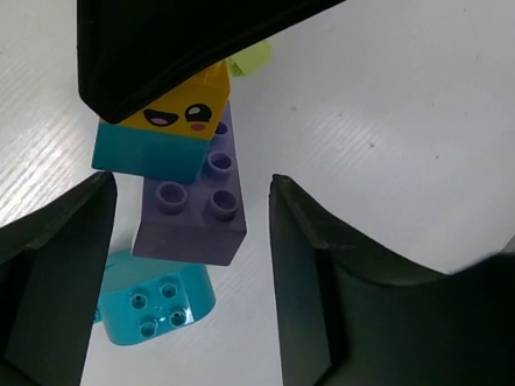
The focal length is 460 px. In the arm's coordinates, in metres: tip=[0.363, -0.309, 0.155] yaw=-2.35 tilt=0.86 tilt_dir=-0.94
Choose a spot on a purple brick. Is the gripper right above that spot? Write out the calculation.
Purple brick: pixel (193, 223)
Going straight down, the gripper lands at: (184, 186)
Error right in the picture ≈ 0.001 m
Error up in the picture ≈ -0.008 m
Picture right, in the arm's axes = (cos(yaw), sin(yaw)) = (cos(-2.35), sin(-2.35)) = (-0.703, -0.711)
Picture up, in the arm's axes = (-sin(yaw), cos(yaw)) = (0.711, -0.703)
Move = error right × picture right + error up × picture up = 0.001 × (-0.703, -0.711) + (-0.008) × (0.711, -0.703) = (-0.006, 0.005) m
Goal = tip + move = (0.363, -0.309) + (-0.006, 0.005) = (0.357, -0.304) m
Length of the move = √((-0.006)² + 0.005²) = 0.008 m
Lined up (within 0.02 m)? 0.008 < 0.02, so yes
